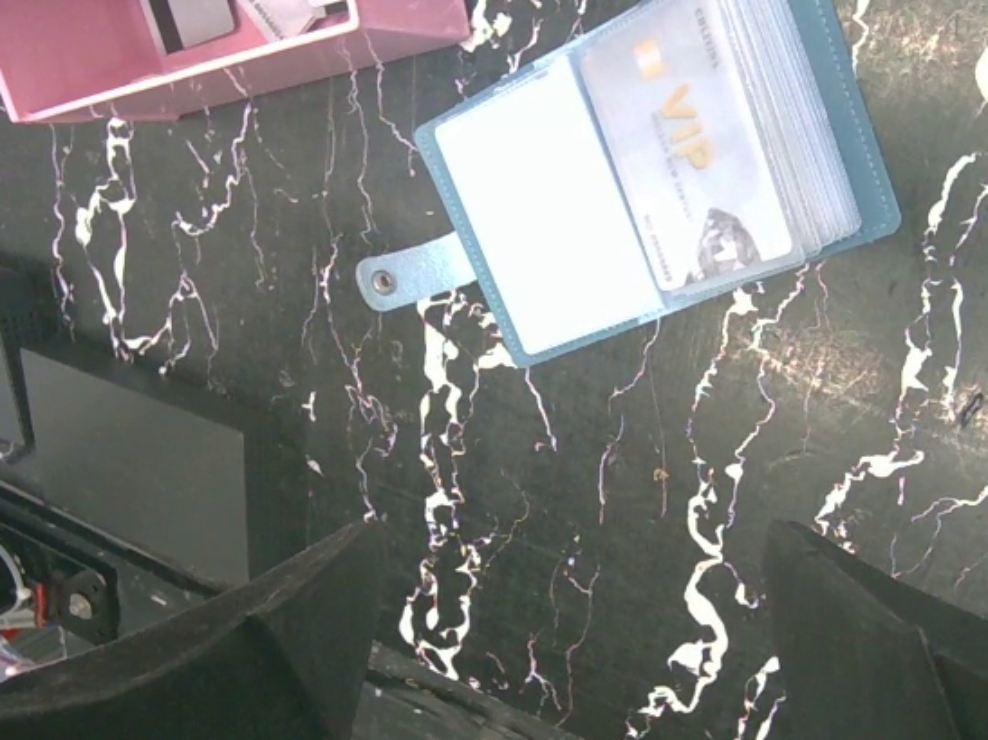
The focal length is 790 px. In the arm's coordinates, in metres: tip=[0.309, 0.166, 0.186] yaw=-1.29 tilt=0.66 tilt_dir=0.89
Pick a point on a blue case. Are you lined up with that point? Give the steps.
Blue case: pixel (436, 264)
Going straight down, the gripper lands at: (755, 343)
Gap right in the picture ≈ -0.131 m
Gap up in the picture ≈ 0.026 m
Picture right, in the arm's axes = (cos(yaw), sin(yaw)) = (cos(-1.29), sin(-1.29)) = (0.277, -0.961)
Picture up, in the arm's axes = (-sin(yaw), cos(yaw)) = (0.961, 0.277)
Move = gap right × picture right + gap up × picture up = -0.131 × (0.277, -0.961) + 0.026 × (0.961, 0.277) = (-0.011, 0.133) m
Target = tip + move = (0.309, 0.166) + (-0.011, 0.133) = (0.298, 0.299) m
Distance to move = √((-0.011)² + 0.133²) = 0.133 m
Lined up (within 0.02 m)? 0.133 ≥ 0.02, so no
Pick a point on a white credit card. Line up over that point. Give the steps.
White credit card: pixel (658, 62)
Going straight down, the gripper lands at: (755, 343)
Gap right in the picture ≈ -0.032 m
Gap up in the picture ≈ 0.097 m
Picture right, in the arm's axes = (cos(yaw), sin(yaw)) = (cos(-1.29), sin(-1.29)) = (0.277, -0.961)
Picture up, in the arm's axes = (-sin(yaw), cos(yaw)) = (0.961, 0.277)
Move = gap right × picture right + gap up × picture up = -0.032 × (0.277, -0.961) + 0.097 × (0.961, 0.277) = (0.084, 0.058) m
Target = tip + move = (0.309, 0.166) + (0.084, 0.058) = (0.393, 0.224) m
Distance to move = √(0.084² + 0.058²) = 0.102 m
Lined up before the move (within 0.02 m)? 0.102 ≥ 0.02, so no
